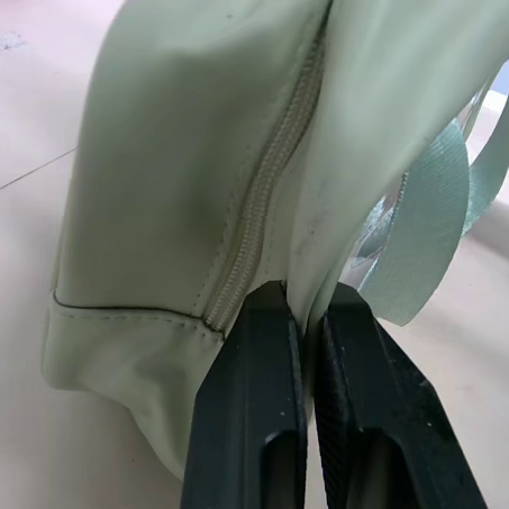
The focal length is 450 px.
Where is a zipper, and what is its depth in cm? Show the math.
Pixel: (247, 247)
Edges: (216, 329), (323, 34)
Size in pixels = √((323 − 216)² + (329 − 34)²) = 314 px
Real size ≈ 7.0 cm
Depth = focal length × real size / size in pixels = 450 × 7.0 / 314 = 10.0 cm
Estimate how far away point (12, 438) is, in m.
0.154
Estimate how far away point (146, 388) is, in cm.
12.5
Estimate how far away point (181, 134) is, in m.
0.091
